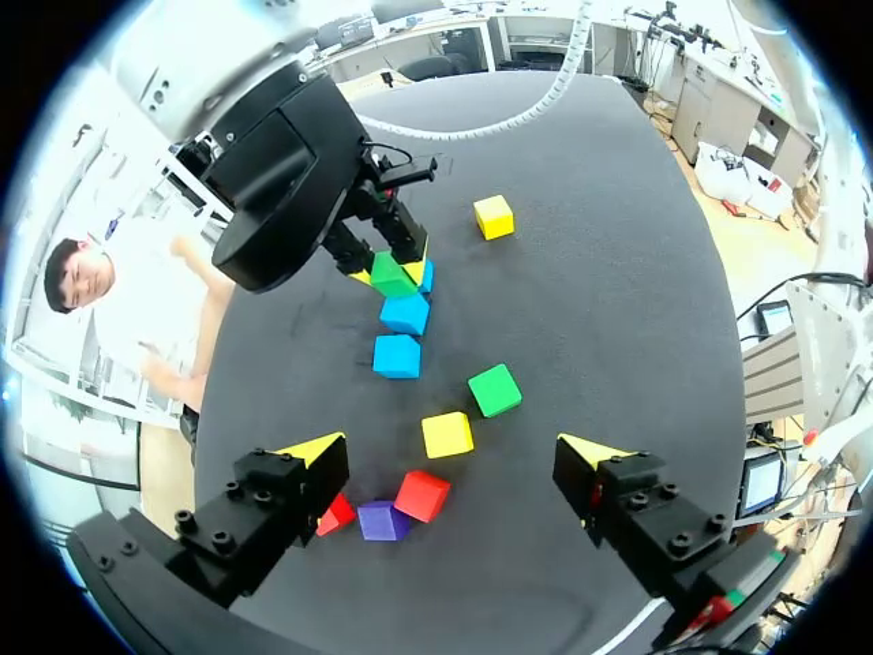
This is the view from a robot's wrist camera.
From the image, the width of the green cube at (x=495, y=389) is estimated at 30 mm.
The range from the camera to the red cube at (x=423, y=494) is 184 mm.
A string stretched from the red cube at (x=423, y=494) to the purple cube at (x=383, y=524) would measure 43 mm.
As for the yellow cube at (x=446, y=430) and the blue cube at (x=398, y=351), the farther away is the blue cube.
